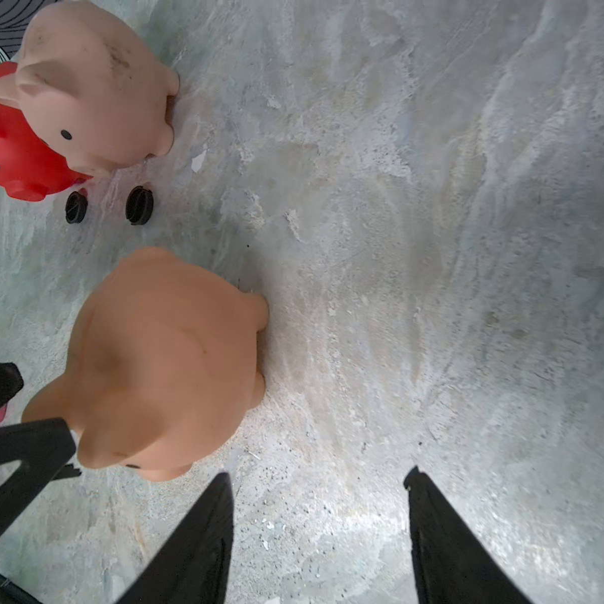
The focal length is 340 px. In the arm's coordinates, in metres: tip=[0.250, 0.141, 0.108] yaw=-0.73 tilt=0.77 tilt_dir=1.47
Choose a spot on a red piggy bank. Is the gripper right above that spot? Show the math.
Red piggy bank: pixel (2, 151)
Spot straight below the gripper: (413, 421)
Gap right in the picture ~ -0.342 m
Gap up in the picture ~ 0.201 m
Picture right, in the arm's axes = (cos(yaw), sin(yaw)) = (cos(-0.73), sin(-0.73)) = (0.745, -0.667)
Picture up, in the arm's axes = (-sin(yaw), cos(yaw)) = (0.667, 0.745)
Move = gap right * picture right + gap up * picture up = -0.342 * (0.745, -0.667) + 0.201 * (0.667, 0.745) = (-0.121, 0.378) m
New position = tip + move = (0.250, 0.141) + (-0.121, 0.378) = (0.129, 0.519) m
Distance to move = sqrt((-0.121)**2 + 0.378**2) = 0.397 m
Lined up (within 0.02 m)? 0.397 >= 0.02, so no
